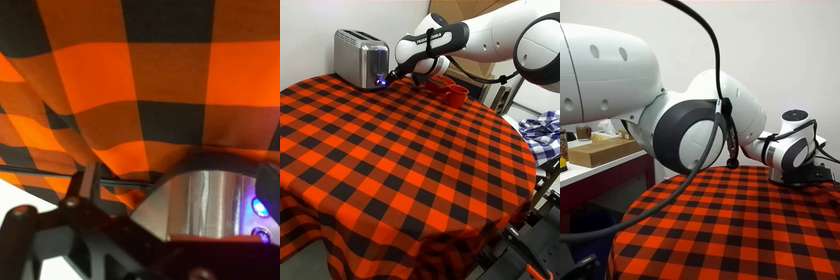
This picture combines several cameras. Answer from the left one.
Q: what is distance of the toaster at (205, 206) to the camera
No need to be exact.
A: approximately 19 centimeters
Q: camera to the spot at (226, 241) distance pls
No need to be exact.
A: approximately 10 centimeters
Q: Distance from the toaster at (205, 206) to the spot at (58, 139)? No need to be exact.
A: approximately 12 centimeters
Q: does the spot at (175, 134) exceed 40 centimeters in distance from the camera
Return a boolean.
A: false
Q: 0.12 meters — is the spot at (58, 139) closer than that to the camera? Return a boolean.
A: false
